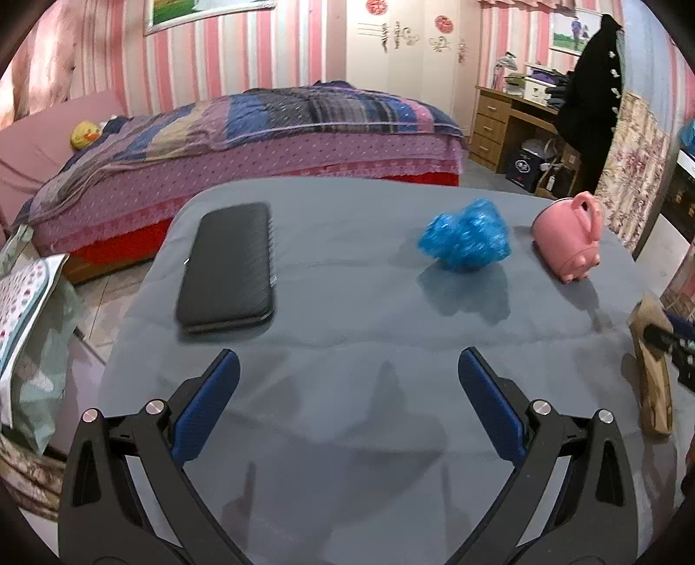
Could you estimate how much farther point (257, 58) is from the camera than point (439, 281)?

1711 millimetres.

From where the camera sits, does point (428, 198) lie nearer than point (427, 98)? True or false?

True.

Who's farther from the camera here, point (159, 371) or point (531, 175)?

Point (531, 175).

